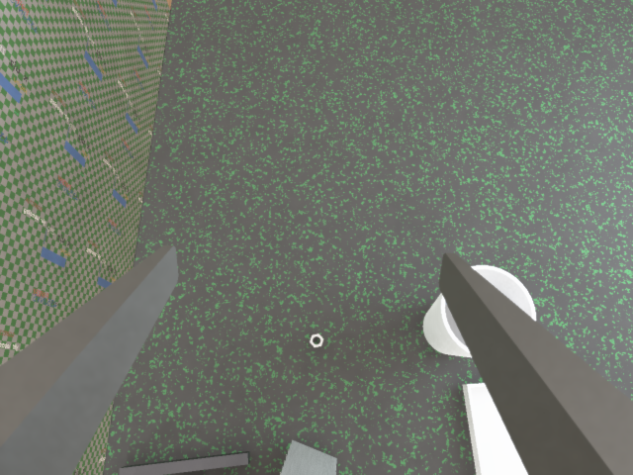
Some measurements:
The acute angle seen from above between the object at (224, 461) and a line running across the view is 6°.
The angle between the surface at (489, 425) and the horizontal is 0°.
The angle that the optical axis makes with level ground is 71°.
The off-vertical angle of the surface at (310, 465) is 15°.
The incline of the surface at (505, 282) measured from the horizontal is 83°.
